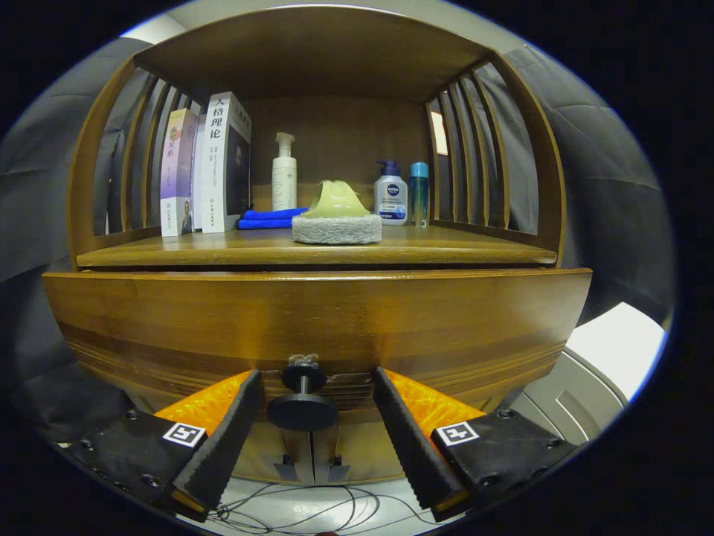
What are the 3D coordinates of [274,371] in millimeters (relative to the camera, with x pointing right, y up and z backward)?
(-51, -76, -135)

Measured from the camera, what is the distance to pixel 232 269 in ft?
0.495

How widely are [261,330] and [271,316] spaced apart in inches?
0.52

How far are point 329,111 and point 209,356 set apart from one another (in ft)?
1.837

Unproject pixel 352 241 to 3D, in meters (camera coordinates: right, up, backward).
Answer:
(-0.003, 0.022, -0.178)

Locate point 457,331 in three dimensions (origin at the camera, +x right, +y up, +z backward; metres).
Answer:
(0.068, -0.047, -0.149)

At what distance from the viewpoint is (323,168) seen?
1.521 ft

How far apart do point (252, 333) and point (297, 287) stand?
43 millimetres

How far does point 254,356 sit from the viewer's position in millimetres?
131

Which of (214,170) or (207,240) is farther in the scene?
(214,170)

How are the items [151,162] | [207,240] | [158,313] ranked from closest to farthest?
[158,313] → [207,240] → [151,162]

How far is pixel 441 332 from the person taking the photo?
147 millimetres

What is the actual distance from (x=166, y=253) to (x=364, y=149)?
0.456 m

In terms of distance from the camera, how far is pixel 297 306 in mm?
128

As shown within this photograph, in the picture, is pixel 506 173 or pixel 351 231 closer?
pixel 351 231

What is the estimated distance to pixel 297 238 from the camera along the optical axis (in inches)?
7.19

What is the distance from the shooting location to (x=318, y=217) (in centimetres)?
17.7

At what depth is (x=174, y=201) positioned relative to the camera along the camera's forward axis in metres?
0.249

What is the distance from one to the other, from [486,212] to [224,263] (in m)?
0.359

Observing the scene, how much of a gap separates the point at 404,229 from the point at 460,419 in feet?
0.973

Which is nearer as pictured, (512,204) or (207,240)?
(207,240)

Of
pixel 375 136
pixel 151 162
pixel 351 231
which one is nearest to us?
pixel 351 231

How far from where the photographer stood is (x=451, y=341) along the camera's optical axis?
15.0cm
